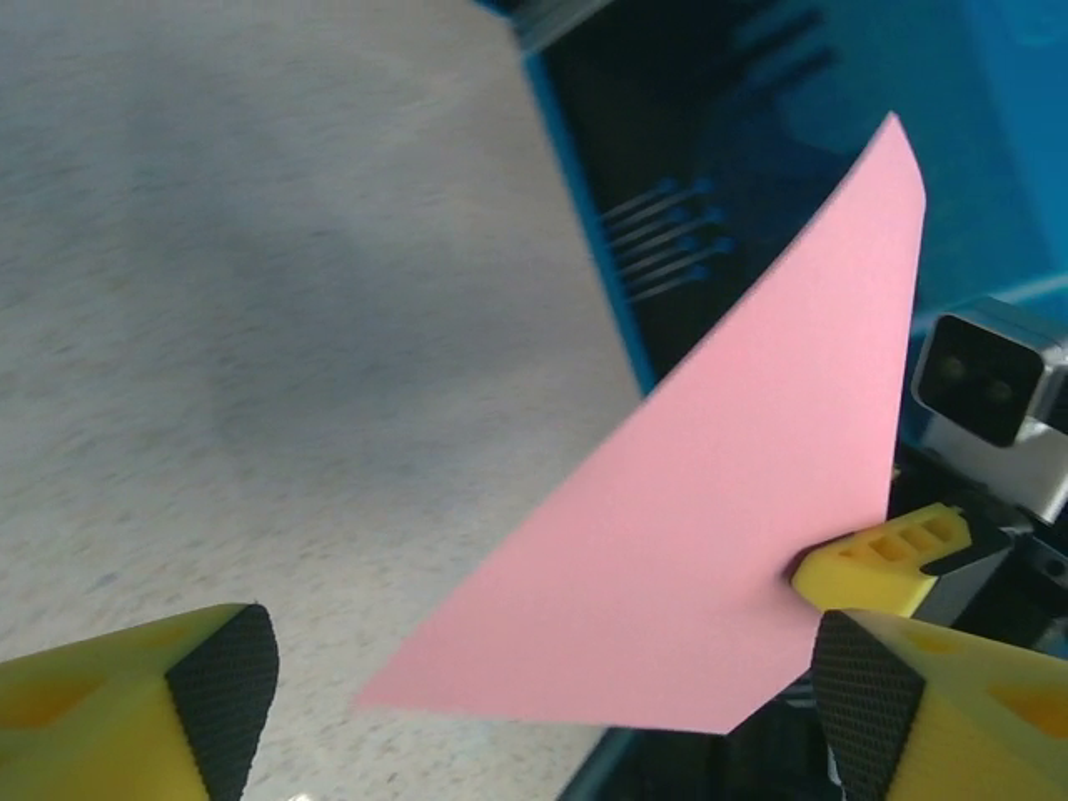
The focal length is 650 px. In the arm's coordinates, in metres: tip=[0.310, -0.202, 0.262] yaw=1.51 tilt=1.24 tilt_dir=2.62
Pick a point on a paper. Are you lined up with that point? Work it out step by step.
Paper: pixel (735, 534)
Where the gripper would land, going straight down: left of the picture
Gap right in the picture ≈ 0.105 m
Gap up in the picture ≈ 0.046 m
Picture right, in the arm's axes = (cos(yaw), sin(yaw)) = (cos(1.51), sin(1.51)) = (0.061, 0.998)
Picture up, in the arm's axes = (-sin(yaw), cos(yaw)) = (-0.998, 0.061)
Move = gap right × picture right + gap up × picture up = 0.105 × (0.061, 0.998) + 0.046 × (-0.998, 0.061) = (-0.040, 0.108) m
Target = tip + move = (0.310, -0.202) + (-0.040, 0.108) = (0.270, -0.094) m
Distance to move = √((-0.040)² + 0.108²) = 0.115 m
Lined up (within 0.02 m)? 0.115 ≥ 0.02, so no
